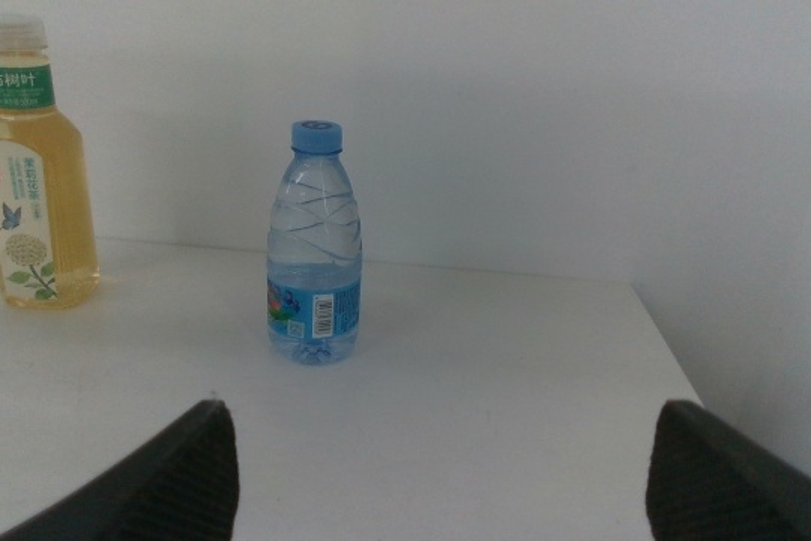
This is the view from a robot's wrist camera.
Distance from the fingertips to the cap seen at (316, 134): 33cm.
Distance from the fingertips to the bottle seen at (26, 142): 45cm.
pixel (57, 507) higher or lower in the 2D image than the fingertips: Lower.
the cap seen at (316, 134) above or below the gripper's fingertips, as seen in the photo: Above.
